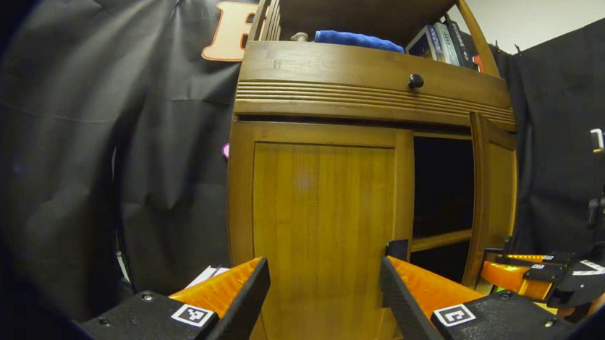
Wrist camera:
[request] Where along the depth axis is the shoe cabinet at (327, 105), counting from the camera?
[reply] Around 31.6 cm.
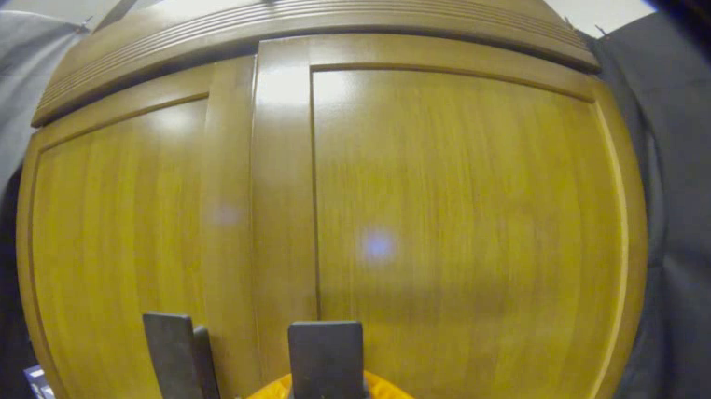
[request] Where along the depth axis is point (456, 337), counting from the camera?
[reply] Around 14.0 cm.
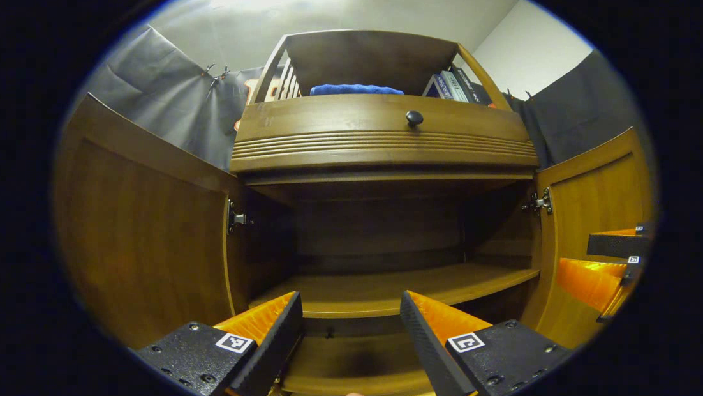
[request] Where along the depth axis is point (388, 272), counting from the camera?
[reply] Around 52.8 cm.
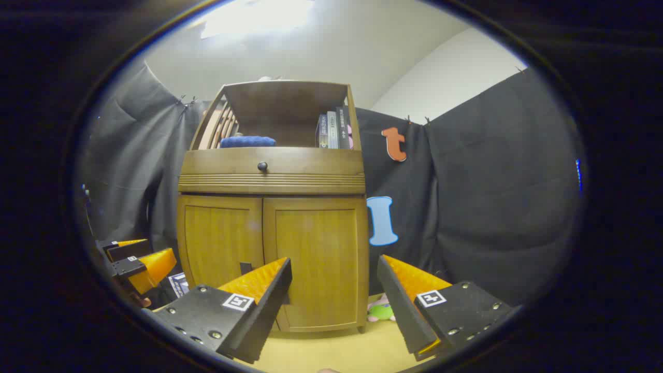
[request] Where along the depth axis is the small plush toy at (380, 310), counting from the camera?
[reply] Around 48.8 cm.
